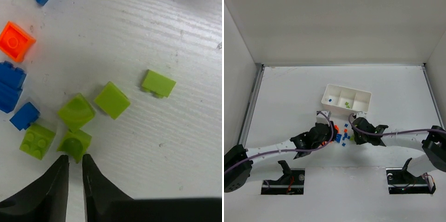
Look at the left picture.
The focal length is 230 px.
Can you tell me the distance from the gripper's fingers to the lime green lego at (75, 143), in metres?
0.013 metres.
